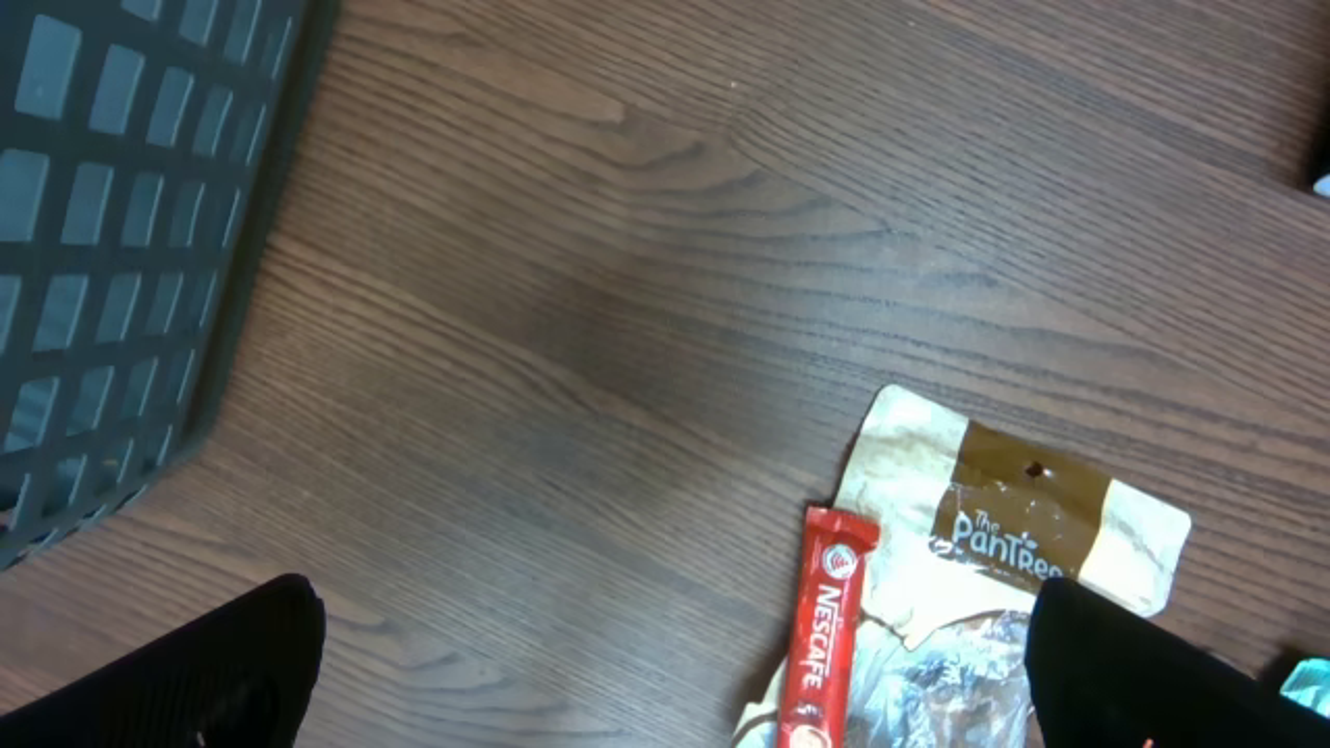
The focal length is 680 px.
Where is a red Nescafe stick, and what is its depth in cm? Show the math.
Location: (842, 532)
Edges: (793, 627), (853, 635)
Size in pixels = sqrt((853 - 793)^2 + (635 - 627)^2) = 61 px
Actual size ≈ 2.7 cm
Depth = focal length * actual size / size in pixels = 680 * 2.7 / 61 = 30.1 cm
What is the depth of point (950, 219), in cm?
30.4
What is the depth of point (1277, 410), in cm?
30.5
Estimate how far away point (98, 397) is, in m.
0.243
